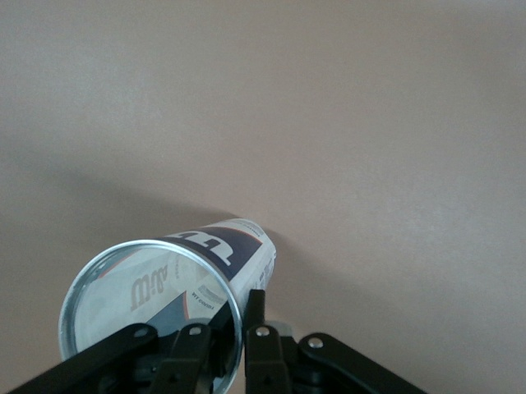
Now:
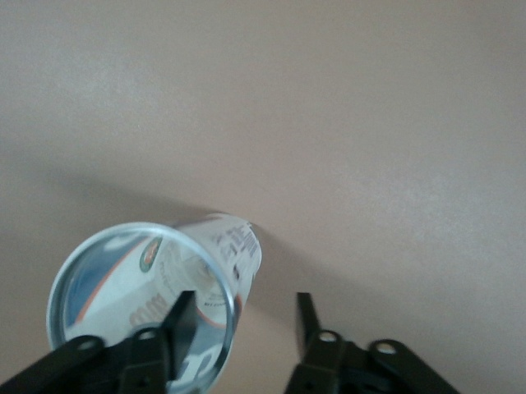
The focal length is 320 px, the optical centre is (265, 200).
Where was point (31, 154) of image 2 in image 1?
[61, 180]
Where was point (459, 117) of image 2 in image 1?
[458, 154]
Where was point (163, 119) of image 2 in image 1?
[185, 150]
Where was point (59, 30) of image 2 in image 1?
[91, 67]
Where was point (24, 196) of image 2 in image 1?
[53, 219]
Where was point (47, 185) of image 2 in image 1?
[75, 210]
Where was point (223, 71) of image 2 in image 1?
[241, 107]
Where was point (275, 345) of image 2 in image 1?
hidden
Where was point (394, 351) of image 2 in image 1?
on the gripper
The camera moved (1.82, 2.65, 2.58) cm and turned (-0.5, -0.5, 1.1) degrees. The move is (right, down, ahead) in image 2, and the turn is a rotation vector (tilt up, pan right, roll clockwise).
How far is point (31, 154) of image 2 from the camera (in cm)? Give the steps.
Same point in image 1: (61, 180)
Lens distortion: small
Without the rotation = (61, 180) rotated by (0.5, 0.5, -1.1) degrees = (64, 181)
Disparity in x = 64 − 31 = 33 px
Pixels from centre = 64 − 265 = -201 px
Depth = (focal length × move right − pixels from centre × move ahead) / disparity = (320 × 1.82 − (-201) × 2.58) / 33 = (582.4 − (-518.58)) / 33 = 1100.98 / 33 = 33.4 cm
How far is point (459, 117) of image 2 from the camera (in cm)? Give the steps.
Same point in image 1: (458, 154)
Lens distortion: small
Without the rotation = (458, 154) rotated by (0.5, 0.5, -1.1) degrees = (461, 147)
Disparity in y = 147 − 117 = 30 px
Pixels from centre = 147 − 200 = -53 px
Depth = (focal length × move down − pixels from centre × move ahead) / disparity = (320 × 2.65 − (-53) × 2.58) / 30 = (848 − (-136.74)) / 30 = 984.74 / 30 = 32.8 cm
